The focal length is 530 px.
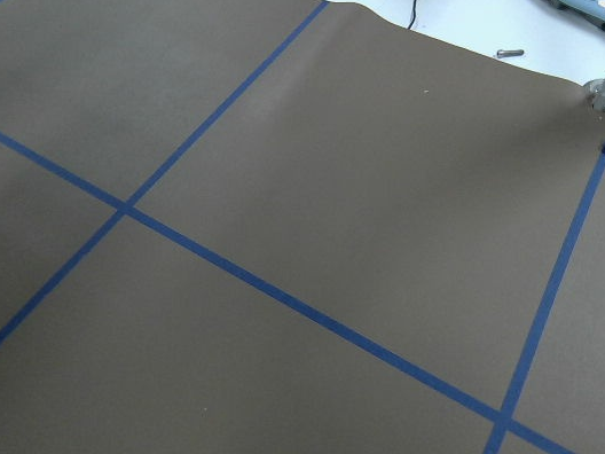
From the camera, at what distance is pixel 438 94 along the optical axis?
0.584 m

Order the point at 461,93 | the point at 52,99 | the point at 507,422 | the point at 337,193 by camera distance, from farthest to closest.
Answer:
the point at 52,99 > the point at 461,93 > the point at 337,193 > the point at 507,422

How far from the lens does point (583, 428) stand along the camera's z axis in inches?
16.02

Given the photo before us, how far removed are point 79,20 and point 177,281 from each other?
0.427m

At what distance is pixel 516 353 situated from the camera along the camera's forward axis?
0.440 m

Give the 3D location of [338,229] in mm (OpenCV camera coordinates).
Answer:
(35, 3, 515)

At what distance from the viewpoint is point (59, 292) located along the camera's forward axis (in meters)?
0.514

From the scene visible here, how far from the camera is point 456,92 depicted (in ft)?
1.914

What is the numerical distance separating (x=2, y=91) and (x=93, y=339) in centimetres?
36.7

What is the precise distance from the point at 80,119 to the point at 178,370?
13.02 inches

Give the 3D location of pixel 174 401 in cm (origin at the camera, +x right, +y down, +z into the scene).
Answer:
(-10.7, 14.7, 45.2)

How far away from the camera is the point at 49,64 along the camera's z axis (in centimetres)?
67.4

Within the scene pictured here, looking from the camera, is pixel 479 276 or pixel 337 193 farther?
pixel 337 193

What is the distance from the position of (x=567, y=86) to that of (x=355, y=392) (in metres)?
0.405

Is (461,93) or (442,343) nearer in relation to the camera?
(442,343)

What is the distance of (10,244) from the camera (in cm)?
54.7

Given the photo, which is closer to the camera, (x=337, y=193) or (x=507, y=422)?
(x=507, y=422)

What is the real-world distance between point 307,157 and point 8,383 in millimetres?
348

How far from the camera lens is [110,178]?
1.885 ft

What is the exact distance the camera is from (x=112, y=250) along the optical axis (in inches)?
20.90

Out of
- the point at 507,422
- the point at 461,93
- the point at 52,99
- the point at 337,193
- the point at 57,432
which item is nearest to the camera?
the point at 507,422

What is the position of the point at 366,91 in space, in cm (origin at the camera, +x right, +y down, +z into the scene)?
(7.2, -15.5, 59.8)

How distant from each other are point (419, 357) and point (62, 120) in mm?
479
